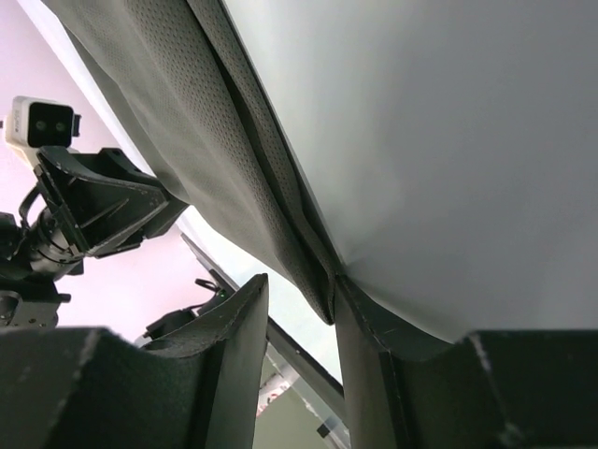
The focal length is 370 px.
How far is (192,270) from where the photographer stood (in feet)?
3.019

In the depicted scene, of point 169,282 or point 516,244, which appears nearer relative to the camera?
point 516,244

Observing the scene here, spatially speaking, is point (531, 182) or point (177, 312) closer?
point (531, 182)

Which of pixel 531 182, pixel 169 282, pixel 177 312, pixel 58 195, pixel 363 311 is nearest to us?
pixel 531 182

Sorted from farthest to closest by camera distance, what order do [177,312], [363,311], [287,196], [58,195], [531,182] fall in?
[177,312]
[58,195]
[287,196]
[363,311]
[531,182]

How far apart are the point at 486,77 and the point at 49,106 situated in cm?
34.9

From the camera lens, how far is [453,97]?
0.065 m

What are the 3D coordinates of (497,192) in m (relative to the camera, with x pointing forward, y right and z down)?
(0.069, 0.037, -0.007)

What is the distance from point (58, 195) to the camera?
0.965 ft

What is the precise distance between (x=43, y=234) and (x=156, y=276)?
1.849 ft

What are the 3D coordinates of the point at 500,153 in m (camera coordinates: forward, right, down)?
(0.064, 0.035, -0.013)

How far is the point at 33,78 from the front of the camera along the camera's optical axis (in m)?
0.638

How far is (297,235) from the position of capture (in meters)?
0.143

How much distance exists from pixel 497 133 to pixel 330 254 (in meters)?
0.089

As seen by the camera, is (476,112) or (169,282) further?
(169,282)

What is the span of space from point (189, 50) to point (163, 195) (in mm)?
187

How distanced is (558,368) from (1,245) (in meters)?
0.434

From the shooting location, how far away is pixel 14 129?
0.988 ft

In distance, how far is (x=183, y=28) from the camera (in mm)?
120

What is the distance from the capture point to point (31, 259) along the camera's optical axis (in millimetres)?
352

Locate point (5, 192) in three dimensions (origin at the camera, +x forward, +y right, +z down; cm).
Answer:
(67.6, -55.8, -6.5)

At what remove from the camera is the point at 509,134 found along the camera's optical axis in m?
0.061
